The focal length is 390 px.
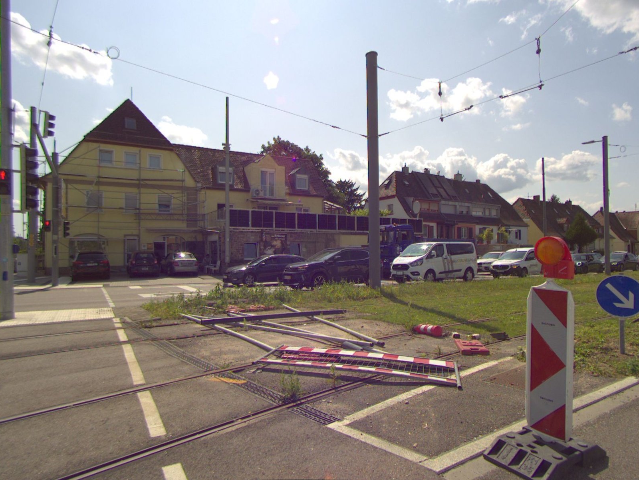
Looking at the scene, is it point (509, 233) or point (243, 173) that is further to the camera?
point (509, 233)

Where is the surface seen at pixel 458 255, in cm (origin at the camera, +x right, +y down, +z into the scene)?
(690, 72, 1978)

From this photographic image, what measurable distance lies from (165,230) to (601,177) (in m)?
30.0

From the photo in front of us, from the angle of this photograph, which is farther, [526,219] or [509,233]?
[526,219]

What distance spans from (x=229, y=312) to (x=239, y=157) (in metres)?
27.2

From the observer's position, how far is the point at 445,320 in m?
8.69

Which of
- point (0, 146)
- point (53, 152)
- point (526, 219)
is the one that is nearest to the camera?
point (0, 146)

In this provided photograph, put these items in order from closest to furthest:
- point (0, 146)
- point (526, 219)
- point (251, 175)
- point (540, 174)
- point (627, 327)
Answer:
point (627, 327), point (0, 146), point (251, 175), point (540, 174), point (526, 219)

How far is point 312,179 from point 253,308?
90.3ft

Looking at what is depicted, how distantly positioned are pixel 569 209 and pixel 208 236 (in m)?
67.7

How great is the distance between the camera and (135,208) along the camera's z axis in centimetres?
2797

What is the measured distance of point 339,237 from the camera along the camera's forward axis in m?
30.8

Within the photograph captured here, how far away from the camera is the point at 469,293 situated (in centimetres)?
1371

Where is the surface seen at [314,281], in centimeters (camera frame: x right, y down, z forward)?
(-18, 139, 1372)

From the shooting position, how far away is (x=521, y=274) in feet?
69.2

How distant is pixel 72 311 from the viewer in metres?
8.93

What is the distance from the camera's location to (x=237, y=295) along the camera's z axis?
35.9 ft

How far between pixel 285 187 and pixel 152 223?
1104 cm

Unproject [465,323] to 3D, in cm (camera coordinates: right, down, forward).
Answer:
(304, 167, 831)

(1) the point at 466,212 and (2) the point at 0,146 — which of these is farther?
(1) the point at 466,212

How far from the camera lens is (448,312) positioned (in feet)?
31.9

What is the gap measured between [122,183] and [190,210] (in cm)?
502

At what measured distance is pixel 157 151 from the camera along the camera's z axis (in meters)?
28.8
